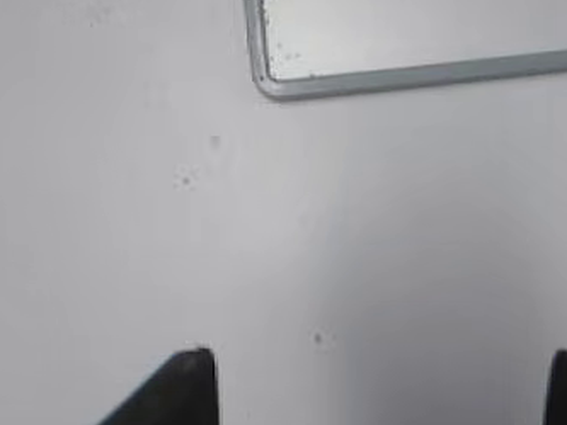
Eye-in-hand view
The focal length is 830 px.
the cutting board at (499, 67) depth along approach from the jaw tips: 0.250 metres.
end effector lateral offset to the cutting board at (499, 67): Right 0.053 metres.
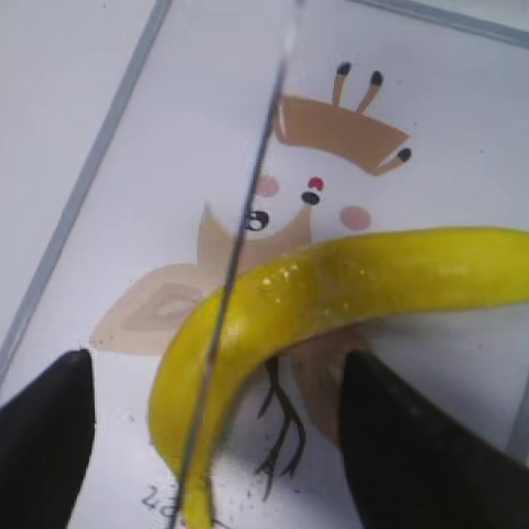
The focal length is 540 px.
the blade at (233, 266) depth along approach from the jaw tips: 0.119 metres.
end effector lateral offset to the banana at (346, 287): Right 0.049 metres.
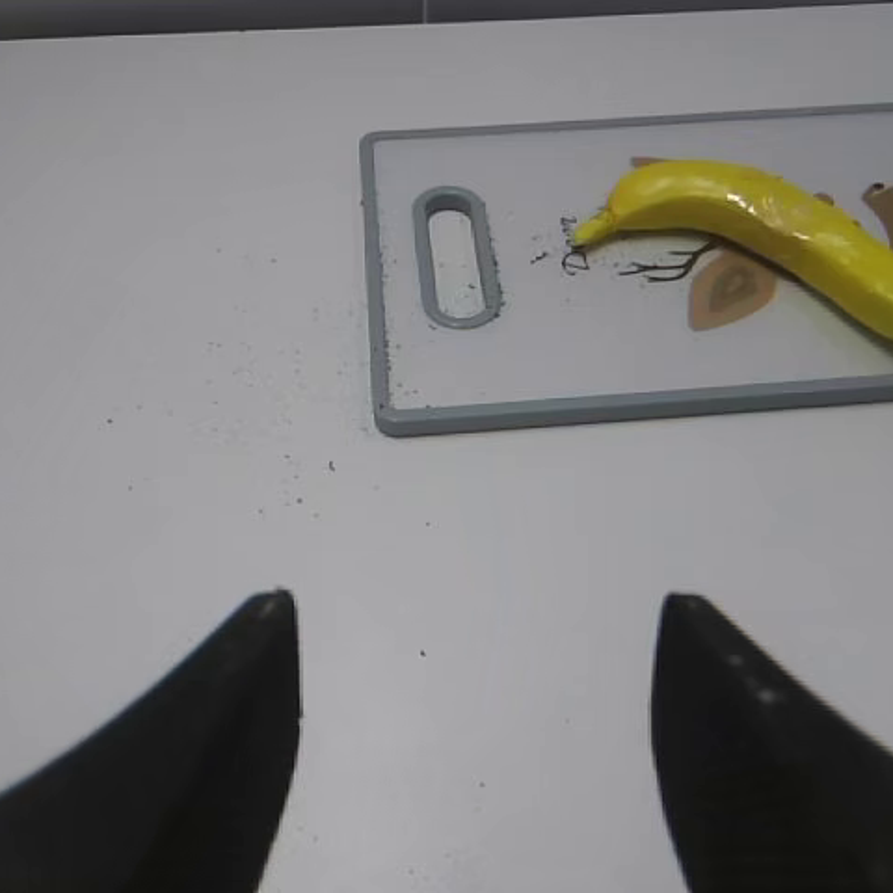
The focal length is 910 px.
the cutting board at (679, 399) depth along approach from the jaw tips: 0.294 metres.
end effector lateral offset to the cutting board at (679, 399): Right 0.097 metres.
